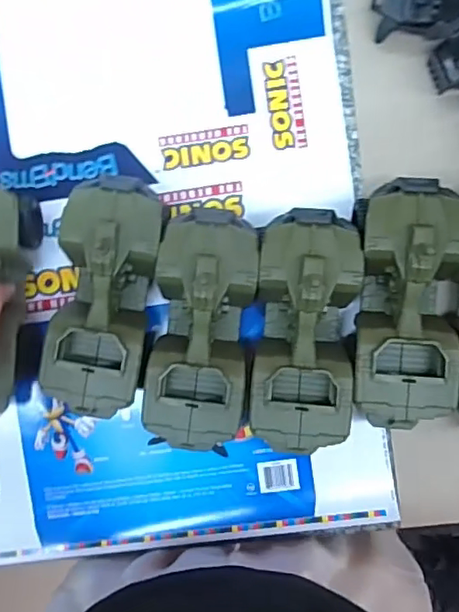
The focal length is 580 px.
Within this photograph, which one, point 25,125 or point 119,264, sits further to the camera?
point 25,125

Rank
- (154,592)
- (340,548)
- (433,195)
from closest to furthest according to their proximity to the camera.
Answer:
1. (154,592)
2. (433,195)
3. (340,548)

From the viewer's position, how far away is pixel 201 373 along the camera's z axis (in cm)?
47.3

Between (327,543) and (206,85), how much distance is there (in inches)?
16.32

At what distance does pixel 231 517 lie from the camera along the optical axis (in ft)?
1.674

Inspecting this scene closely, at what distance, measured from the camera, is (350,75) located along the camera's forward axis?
1.663 feet

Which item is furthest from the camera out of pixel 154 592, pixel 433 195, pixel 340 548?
pixel 340 548

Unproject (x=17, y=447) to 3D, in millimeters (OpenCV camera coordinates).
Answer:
(-196, 131, 519)

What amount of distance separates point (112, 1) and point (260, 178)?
204mm

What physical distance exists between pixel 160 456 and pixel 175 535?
7.2 cm

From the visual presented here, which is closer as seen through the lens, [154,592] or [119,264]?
[154,592]

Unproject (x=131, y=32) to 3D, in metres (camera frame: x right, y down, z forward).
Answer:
(-0.087, -0.241, 0.512)

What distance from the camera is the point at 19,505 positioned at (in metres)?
0.519

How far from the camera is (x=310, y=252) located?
440mm

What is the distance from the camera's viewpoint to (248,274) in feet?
1.471

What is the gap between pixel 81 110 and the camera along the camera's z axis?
1.684ft

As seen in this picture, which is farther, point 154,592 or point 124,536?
point 124,536

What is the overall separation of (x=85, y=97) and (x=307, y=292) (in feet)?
0.887

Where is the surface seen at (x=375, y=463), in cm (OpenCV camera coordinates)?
(12.9, 13.9, 50.9)

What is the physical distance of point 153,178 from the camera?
50.8 centimetres

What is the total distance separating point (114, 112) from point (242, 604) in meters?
0.410

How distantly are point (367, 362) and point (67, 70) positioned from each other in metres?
0.362

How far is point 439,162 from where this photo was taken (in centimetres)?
51.7
